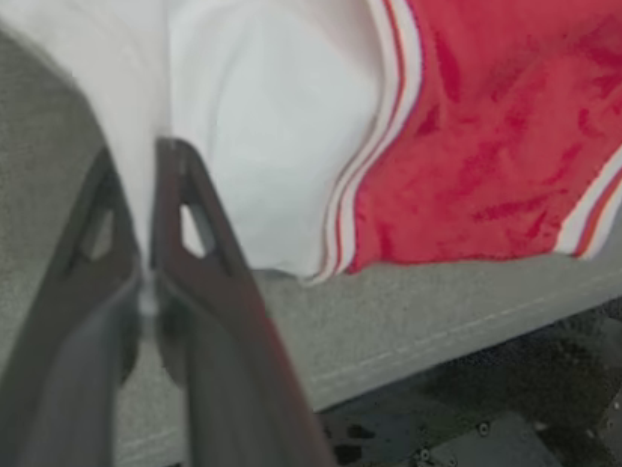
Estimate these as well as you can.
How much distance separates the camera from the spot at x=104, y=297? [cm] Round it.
8 centimetres
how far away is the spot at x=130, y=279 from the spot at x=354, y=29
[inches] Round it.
4 inches
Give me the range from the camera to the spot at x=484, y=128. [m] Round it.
0.22 metres
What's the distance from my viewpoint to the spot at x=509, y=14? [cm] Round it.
21 centimetres
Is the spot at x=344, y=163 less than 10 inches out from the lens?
Yes
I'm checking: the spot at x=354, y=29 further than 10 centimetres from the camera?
Yes
